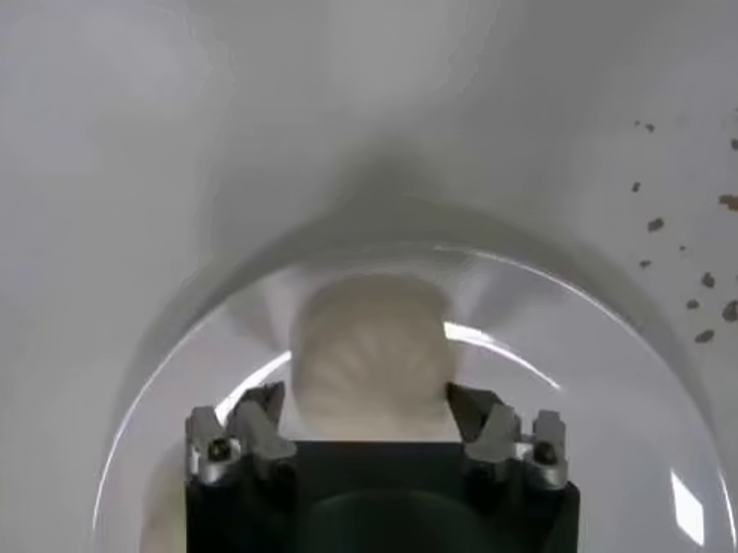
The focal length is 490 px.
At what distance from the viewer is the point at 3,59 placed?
25.1 cm

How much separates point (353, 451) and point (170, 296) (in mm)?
146

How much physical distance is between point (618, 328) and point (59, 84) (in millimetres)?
312

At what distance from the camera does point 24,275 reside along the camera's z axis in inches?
9.99

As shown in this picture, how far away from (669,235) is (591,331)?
7.1 cm

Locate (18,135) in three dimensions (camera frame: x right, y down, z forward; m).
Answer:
(-0.188, -0.075, 0.252)

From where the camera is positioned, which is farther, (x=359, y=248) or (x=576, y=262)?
(x=576, y=262)

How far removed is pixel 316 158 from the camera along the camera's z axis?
258 mm

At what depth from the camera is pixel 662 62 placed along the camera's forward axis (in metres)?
0.262

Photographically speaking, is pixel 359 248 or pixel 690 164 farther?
pixel 690 164

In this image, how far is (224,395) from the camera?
0.240 meters

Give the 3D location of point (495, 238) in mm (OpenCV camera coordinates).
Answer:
(66, -20, 262)

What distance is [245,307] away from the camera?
0.759ft

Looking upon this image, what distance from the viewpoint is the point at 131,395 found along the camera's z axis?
10.11 inches

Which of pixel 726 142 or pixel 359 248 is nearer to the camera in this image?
pixel 359 248

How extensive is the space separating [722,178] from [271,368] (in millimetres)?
252

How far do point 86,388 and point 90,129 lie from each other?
13.9 centimetres

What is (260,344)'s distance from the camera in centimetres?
23.9

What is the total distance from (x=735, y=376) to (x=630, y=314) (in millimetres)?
64

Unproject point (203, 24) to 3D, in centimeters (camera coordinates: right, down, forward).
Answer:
(-8.7, -13.3, 25.4)

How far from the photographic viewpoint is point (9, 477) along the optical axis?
256 millimetres
